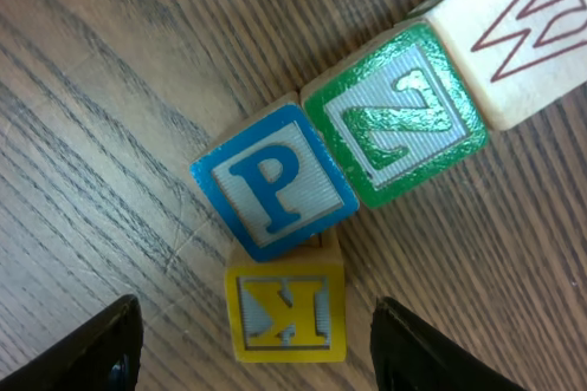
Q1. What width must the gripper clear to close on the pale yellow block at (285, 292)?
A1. About 2.9cm

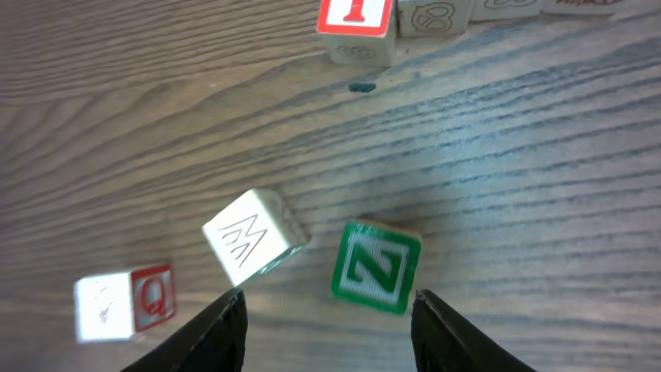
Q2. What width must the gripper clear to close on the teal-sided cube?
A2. About 2.9cm

